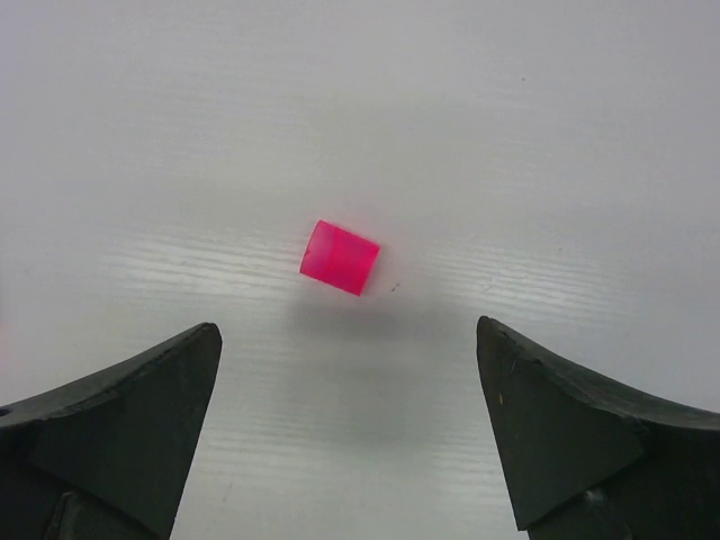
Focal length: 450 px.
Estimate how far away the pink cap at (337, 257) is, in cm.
20.1
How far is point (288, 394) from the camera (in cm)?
21.0
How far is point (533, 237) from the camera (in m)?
0.20
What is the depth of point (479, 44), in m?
0.20
